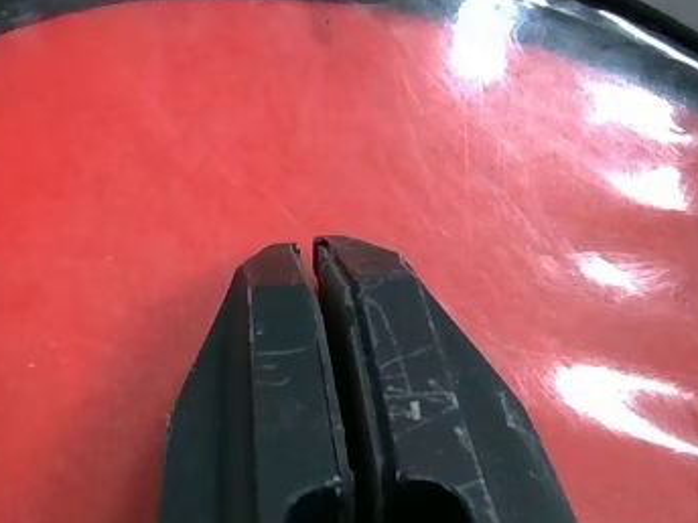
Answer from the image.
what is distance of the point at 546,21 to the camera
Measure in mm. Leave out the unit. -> 147
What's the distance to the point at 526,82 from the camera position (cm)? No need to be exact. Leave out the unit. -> 14
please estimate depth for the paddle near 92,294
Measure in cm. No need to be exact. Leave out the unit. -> 11
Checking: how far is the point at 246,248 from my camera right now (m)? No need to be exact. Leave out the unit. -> 0.12
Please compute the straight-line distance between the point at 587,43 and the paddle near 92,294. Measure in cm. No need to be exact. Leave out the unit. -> 10
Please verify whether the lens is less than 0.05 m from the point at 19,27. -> Nope
